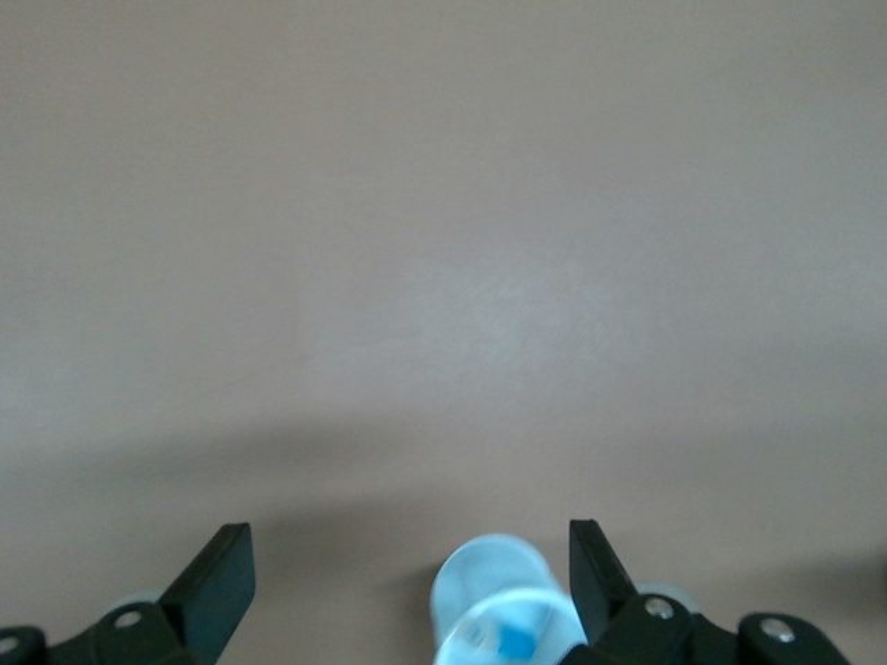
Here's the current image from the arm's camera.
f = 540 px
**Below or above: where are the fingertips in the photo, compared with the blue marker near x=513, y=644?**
above

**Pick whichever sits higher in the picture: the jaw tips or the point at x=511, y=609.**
the jaw tips

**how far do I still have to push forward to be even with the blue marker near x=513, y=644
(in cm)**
roughly 15.4 centimeters

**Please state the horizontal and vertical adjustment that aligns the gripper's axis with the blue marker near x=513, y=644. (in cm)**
5.4 centimeters to the right, 15.5 centimeters down

